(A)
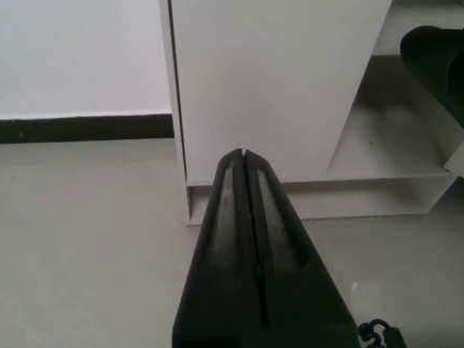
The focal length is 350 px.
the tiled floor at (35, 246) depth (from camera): 22.2 inches
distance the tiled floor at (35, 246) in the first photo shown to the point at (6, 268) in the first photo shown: 2.1 inches
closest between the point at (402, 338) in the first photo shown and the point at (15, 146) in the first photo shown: The point at (402, 338) in the first photo shown
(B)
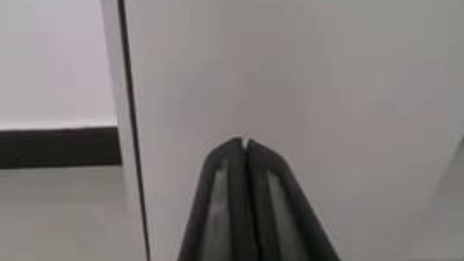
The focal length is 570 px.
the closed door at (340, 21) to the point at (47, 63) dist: 14.4 inches
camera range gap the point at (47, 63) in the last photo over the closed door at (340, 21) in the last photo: 10.8 inches
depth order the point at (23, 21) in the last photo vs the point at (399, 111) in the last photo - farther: The point at (23, 21) in the last photo
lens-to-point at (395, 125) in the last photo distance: 13.5 inches
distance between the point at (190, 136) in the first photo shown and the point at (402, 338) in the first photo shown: 16.8 inches
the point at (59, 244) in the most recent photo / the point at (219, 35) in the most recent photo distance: 15.3 inches
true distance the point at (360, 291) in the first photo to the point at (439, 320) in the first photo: 4.8 inches
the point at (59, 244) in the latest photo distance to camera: 23.0 inches
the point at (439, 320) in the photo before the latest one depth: 21.4 inches
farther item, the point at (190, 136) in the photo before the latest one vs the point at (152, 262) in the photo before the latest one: The point at (152, 262) in the photo before the latest one
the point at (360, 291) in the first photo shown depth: 22.2 inches
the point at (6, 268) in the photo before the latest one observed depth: 21.2 inches
